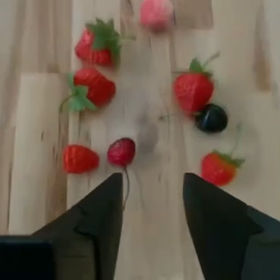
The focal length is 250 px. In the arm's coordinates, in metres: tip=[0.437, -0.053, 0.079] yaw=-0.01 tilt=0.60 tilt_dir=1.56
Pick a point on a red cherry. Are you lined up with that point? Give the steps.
Red cherry: at (120, 152)
Going straight down, the gripper lands at: (148, 195)
Gap right in the image: about -0.021 m
Gap up in the image: about 0.033 m
Image right, in the arm's axes = (cos(yaw), sin(yaw)) = (cos(-0.01), sin(-0.01)) = (1.000, -0.010)
Image up, in the arm's axes = (-sin(yaw), cos(yaw)) = (0.010, 1.000)
Move = gap right * image right + gap up * image up = -0.021 * (1.000, -0.010) + 0.033 * (0.010, 1.000) = (-0.021, 0.033) m
Goal = tip + move = (0.437, -0.053) + (-0.021, 0.033) = (0.416, -0.020) m
Length of the move = sqrt((-0.021)^2 + 0.033^2) = 0.039 m
Lined up (within 0.02 m)? 0.039 >= 0.02, so no
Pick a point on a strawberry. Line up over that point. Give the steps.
Strawberry: at (194, 89)
Going straight down, the gripper lands at: (148, 195)
Gap right in the image: about 0.035 m
Gap up in the image: about 0.080 m
Image right, in the arm's axes = (cos(yaw), sin(yaw)) = (cos(-0.01), sin(-0.01)) = (1.000, -0.010)
Image up, in the arm's axes = (-sin(yaw), cos(yaw)) = (0.010, 1.000)
Move = gap right * image right + gap up * image up = 0.035 * (1.000, -0.010) + 0.080 * (0.010, 1.000) = (0.036, 0.080) m
Goal = tip + move = (0.437, -0.053) + (0.036, 0.080) = (0.473, 0.027) m
Length of the move = sqrt(0.036^2 + 0.080^2) = 0.088 m
Already lined up (within 0.02 m)? 0.088 >= 0.02, so no
